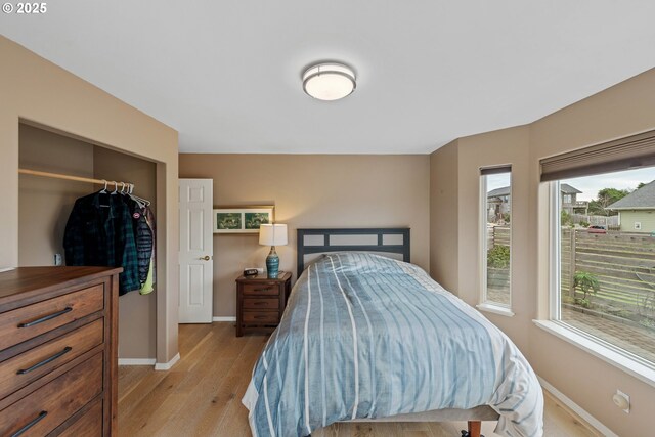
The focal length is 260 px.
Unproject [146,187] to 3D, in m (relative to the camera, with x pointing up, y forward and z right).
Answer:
(0.30, 2.53, -1.76)

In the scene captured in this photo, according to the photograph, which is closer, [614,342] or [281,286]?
[614,342]

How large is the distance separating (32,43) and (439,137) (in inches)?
125

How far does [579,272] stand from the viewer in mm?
2168

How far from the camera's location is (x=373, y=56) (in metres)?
1.41

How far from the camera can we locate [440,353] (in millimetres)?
1554

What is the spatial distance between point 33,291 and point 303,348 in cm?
122

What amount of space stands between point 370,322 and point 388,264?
1490 mm

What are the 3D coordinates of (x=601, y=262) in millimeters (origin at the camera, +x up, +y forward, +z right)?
(-342, 2016, 2127)

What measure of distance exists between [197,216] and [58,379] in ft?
8.56

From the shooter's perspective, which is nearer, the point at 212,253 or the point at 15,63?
the point at 15,63

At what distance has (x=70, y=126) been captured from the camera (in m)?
1.59

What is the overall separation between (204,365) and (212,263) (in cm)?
131

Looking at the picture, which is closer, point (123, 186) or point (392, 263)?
point (123, 186)

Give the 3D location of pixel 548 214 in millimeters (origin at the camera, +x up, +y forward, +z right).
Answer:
(37, 2354, 2001)

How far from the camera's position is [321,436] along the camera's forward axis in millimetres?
1740

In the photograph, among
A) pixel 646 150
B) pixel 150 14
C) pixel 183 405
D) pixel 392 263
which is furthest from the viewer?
pixel 392 263

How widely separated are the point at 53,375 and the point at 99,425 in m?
0.43

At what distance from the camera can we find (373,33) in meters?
1.23

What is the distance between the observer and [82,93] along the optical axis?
1674 mm

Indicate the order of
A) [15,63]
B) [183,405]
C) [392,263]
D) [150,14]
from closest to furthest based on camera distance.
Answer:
[150,14] < [15,63] < [183,405] < [392,263]

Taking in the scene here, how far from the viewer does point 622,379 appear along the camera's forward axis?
5.51 ft

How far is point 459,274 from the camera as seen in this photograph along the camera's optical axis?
2.88 metres
